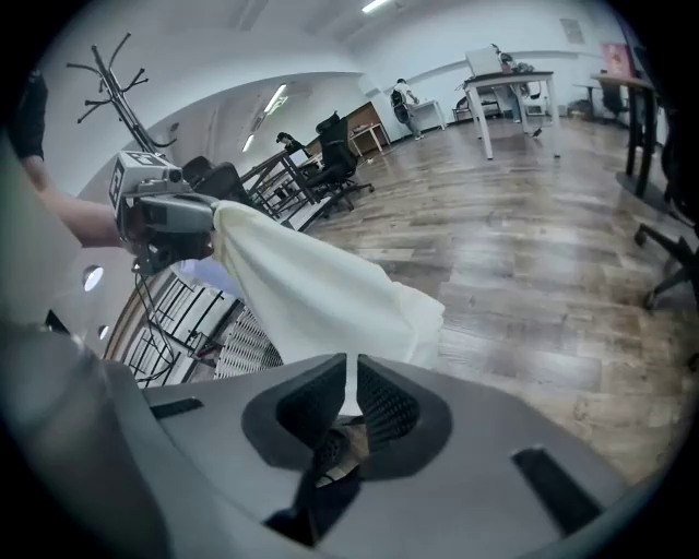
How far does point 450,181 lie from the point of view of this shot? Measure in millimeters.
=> Estimated at 1126 millimeters.
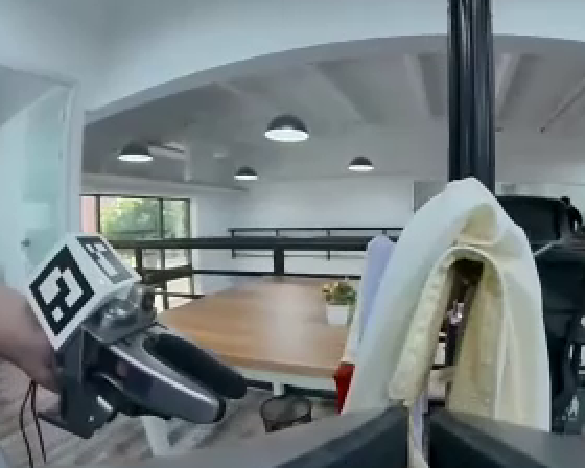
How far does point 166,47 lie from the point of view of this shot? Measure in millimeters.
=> Estimated at 2340 millimeters.
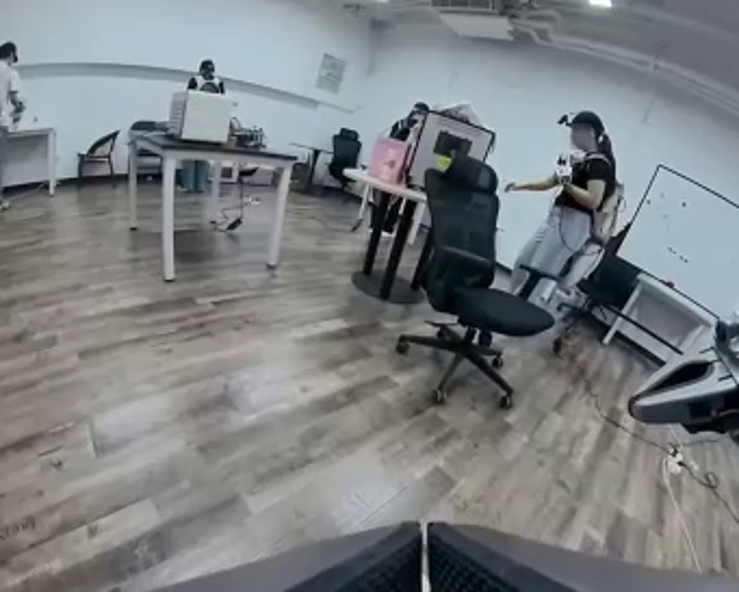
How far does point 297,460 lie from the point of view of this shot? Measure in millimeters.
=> Estimated at 939 millimeters.
